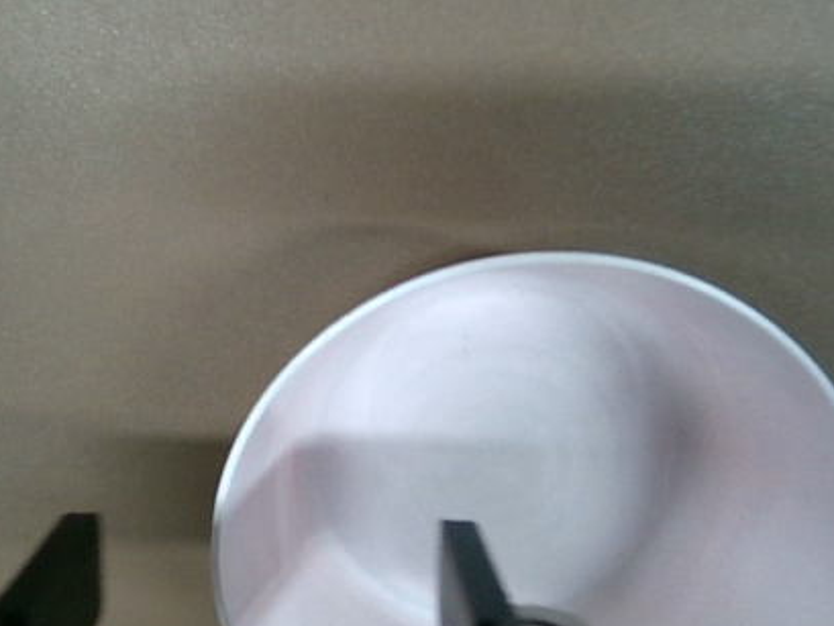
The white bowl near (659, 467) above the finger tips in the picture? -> Yes.
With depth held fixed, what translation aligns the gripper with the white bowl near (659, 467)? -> 0.087m to the right and 0.020m up, roughly.
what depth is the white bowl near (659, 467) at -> Around 0.177m.
